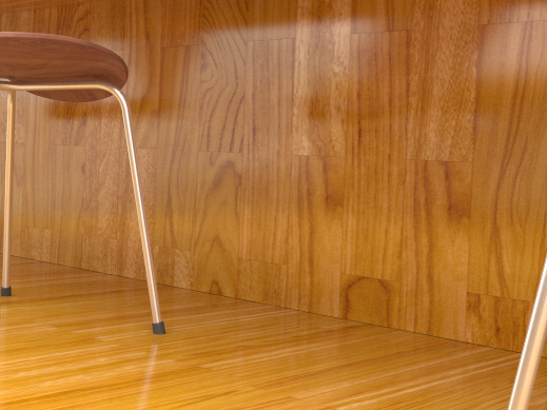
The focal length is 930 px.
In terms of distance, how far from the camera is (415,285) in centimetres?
139

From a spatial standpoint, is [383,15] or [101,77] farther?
[383,15]

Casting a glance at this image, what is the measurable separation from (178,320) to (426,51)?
1.80ft

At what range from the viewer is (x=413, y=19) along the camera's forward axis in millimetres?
1387

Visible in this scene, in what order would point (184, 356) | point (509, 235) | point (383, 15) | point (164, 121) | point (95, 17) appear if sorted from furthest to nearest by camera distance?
point (95, 17)
point (164, 121)
point (383, 15)
point (509, 235)
point (184, 356)

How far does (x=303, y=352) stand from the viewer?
1231 mm

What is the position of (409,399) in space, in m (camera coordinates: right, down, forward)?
(0.15, 0.21, 1.01)

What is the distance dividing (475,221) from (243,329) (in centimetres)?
37

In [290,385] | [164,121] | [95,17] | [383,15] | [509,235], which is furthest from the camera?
[95,17]

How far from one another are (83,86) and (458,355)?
0.64 meters

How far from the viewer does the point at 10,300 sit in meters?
1.55

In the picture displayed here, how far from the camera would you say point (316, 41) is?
59.9 inches

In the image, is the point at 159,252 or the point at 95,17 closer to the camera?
the point at 159,252

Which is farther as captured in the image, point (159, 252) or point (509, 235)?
point (159, 252)

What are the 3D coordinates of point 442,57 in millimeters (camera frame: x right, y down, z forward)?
(247, -216, 1353)

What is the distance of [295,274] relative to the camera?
5.12 ft

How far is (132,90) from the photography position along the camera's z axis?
186 cm

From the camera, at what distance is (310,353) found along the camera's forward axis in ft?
4.03

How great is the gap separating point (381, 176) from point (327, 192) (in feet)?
0.37

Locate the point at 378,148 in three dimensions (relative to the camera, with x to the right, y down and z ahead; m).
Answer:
(0.16, -0.09, 1.44)

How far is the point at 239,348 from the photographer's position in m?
1.24

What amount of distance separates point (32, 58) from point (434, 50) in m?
0.57

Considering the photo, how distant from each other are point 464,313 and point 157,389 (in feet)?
1.67
